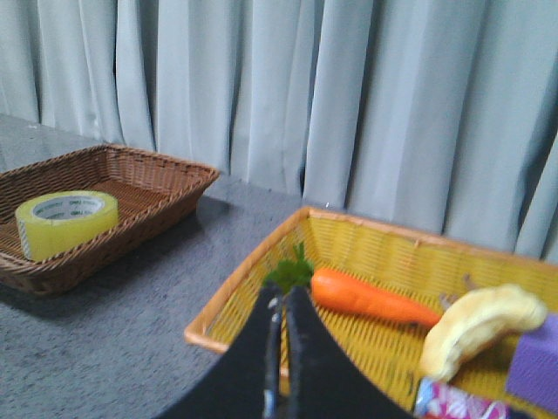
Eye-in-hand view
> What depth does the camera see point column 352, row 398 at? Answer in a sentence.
It's roughly 6.6 cm from the lens.
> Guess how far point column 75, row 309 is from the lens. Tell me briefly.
About 44.7 cm from the camera.
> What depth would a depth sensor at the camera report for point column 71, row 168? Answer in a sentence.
It's about 67.3 cm away.
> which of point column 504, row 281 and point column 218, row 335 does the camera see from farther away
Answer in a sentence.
That would be point column 504, row 281.
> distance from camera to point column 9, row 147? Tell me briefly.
Somewhere near 86.5 cm.
